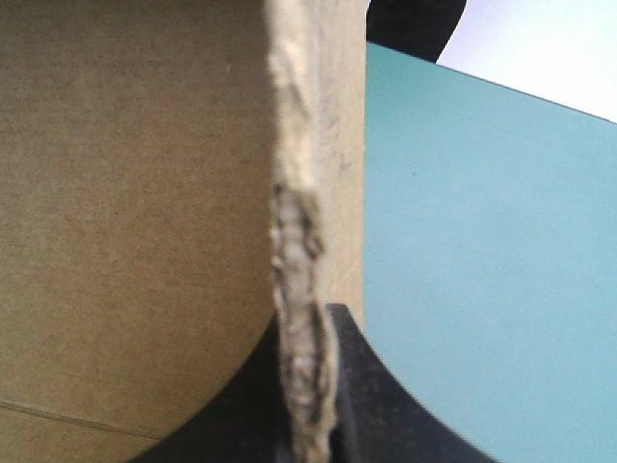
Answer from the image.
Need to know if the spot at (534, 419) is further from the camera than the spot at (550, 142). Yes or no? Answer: No
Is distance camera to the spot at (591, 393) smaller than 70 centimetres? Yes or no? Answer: Yes
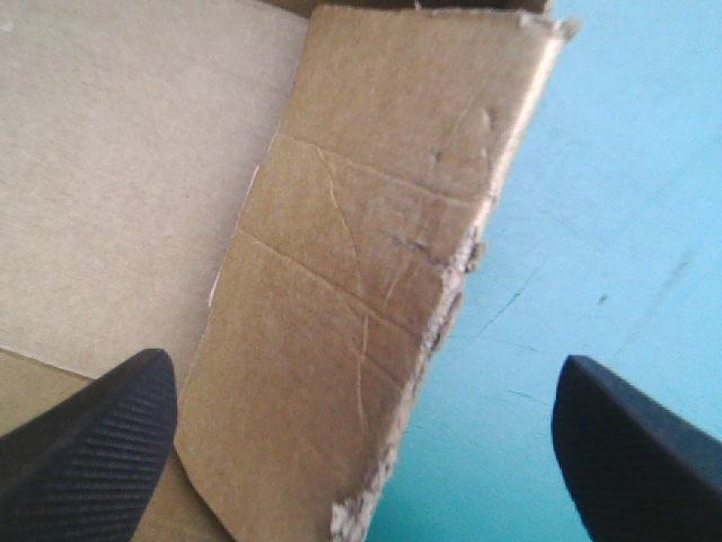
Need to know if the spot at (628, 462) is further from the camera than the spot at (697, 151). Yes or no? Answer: No
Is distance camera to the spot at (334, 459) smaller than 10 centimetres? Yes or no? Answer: No
